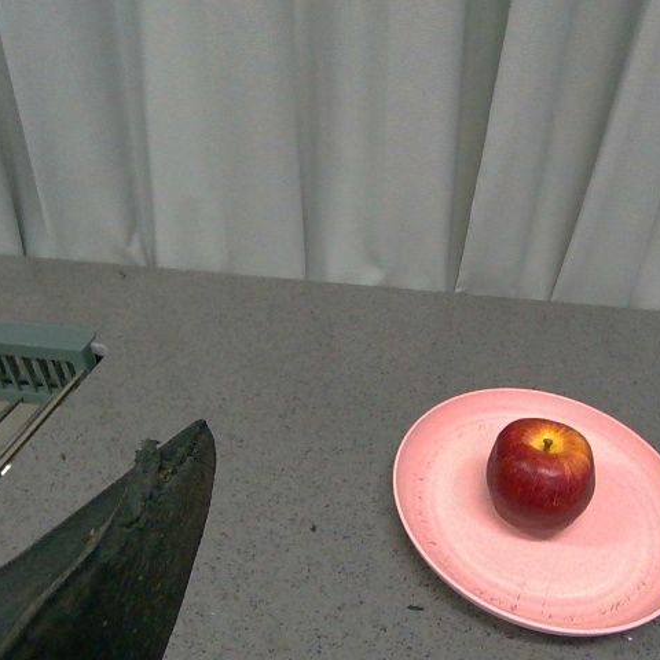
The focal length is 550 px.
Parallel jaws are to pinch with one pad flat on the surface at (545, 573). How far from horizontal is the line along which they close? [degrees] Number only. 87
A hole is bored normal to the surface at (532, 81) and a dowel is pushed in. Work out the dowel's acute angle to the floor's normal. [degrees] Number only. 89
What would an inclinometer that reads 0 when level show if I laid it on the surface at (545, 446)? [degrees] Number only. 6
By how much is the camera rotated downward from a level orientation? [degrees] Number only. 32
